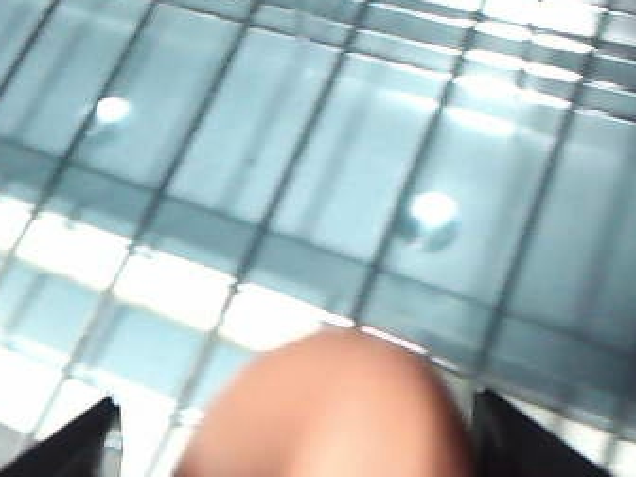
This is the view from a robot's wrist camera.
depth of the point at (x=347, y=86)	9.6 in.
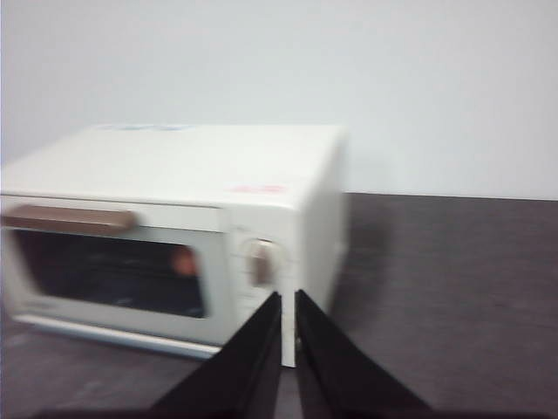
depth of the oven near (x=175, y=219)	13.2 in.
